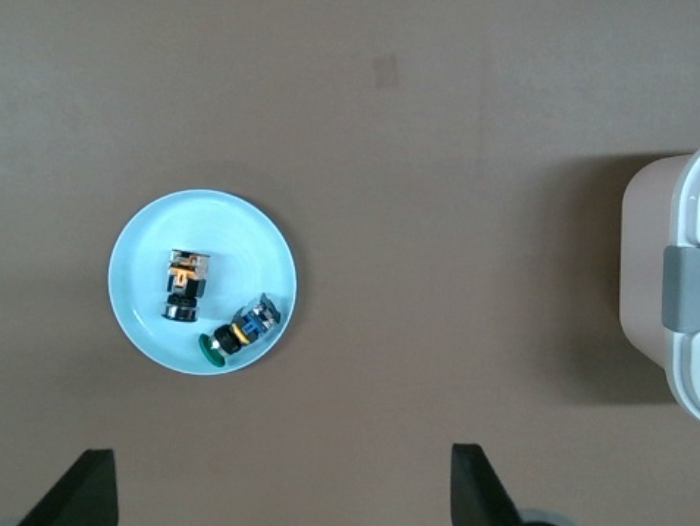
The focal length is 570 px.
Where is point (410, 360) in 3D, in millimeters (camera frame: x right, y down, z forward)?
(61, 100, 589)

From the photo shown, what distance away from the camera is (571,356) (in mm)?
594

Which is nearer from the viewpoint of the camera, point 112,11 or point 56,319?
point 112,11

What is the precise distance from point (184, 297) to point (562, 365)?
38.7cm

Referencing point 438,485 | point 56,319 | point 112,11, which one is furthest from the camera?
point 438,485

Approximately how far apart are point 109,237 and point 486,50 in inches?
16.24

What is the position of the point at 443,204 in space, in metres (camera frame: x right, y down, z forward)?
(0.092, -0.057, 0.565)

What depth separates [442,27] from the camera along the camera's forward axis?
538 millimetres

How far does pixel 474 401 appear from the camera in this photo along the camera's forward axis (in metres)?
0.599

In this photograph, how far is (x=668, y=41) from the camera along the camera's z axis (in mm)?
547

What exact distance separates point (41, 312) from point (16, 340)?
1.62 inches

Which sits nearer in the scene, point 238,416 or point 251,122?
point 251,122

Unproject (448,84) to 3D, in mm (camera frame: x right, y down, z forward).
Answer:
(94, -172, 546)

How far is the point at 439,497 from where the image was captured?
0.614 m

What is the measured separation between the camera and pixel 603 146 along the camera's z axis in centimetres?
56.0

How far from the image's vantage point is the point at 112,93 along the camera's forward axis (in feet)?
1.761

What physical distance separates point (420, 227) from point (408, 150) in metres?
0.076

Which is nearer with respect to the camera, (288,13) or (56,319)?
(288,13)

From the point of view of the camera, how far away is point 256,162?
552mm

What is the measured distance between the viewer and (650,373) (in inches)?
23.59

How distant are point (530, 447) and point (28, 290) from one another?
0.544 metres

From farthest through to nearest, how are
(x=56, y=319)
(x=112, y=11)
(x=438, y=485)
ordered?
1. (x=438, y=485)
2. (x=56, y=319)
3. (x=112, y=11)

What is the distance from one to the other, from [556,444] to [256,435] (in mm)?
315
